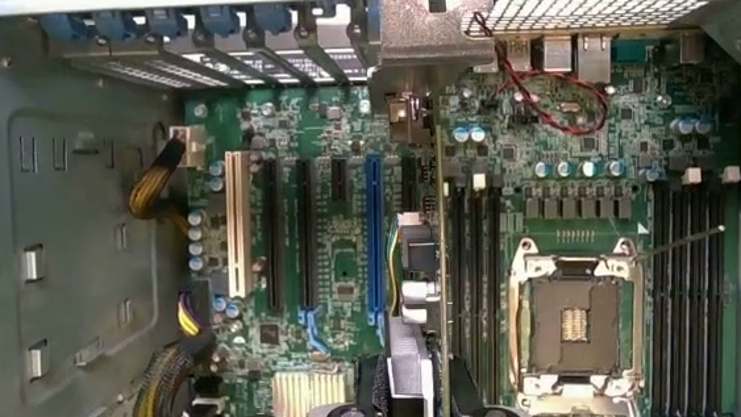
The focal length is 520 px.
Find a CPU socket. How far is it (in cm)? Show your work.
Location: (575, 309)
Edge pixels: (510, 327), (642, 327)
Size in pixels = 642 - 510 = 132 px
Actual size ~ 7.7 cm
Depth = focal length * actual size / size in pixels = 520 * 7.7 / 132 = 30.3 cm
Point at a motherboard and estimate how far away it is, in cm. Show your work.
Location: (592, 261)
Edge pixels: (190, 246), (736, 256)
Size in pixels = sqrt((736 - 190)**2 + (256 - 246)**2) = 546 px
Actual size ~ 31.9 cm
Depth = focal length * actual size / size in pixels = 520 * 31.9 / 546 = 30.4 cm
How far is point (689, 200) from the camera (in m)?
0.290
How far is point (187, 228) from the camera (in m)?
0.319
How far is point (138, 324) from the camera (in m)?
0.276
